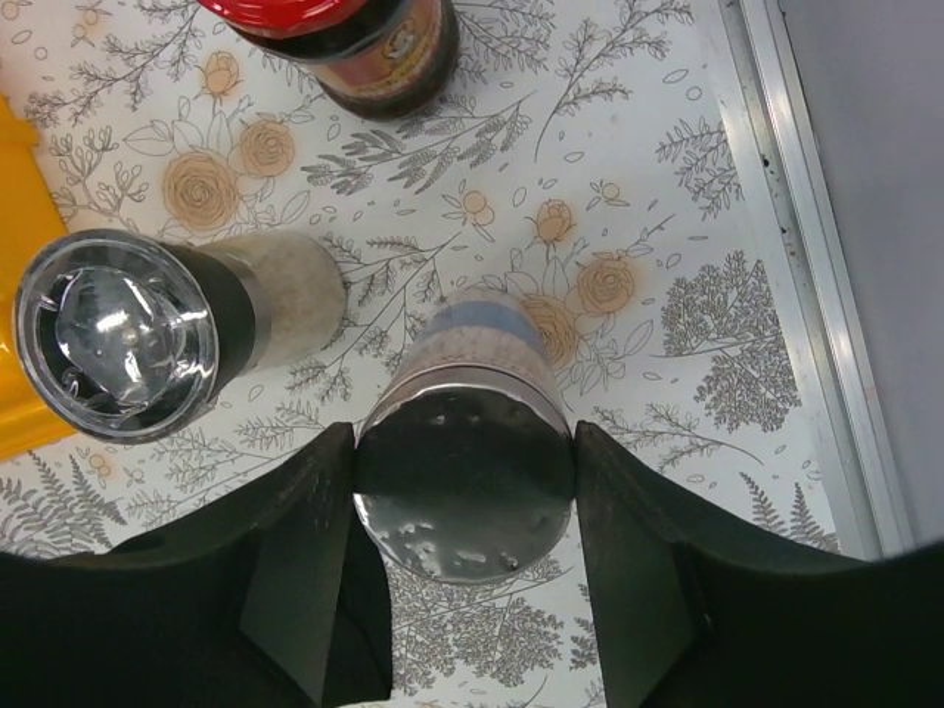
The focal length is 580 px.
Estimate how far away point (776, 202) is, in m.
0.27
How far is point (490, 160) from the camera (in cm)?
27.1
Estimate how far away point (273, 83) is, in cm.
27.2
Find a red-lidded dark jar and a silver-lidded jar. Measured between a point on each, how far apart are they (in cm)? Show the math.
Red-lidded dark jar: pixel (404, 36), depth ≈ 18.7 cm
Silver-lidded jar: pixel (463, 486), depth ≈ 14.1 cm
Gap across the image ≈ 13.7 cm
Depth gap = 18.7 - 14.1 = 4.6 cm
Total distance = √(gap across the image² + depth gap²) = √(13.7² + 4.6²) = 14.5 cm
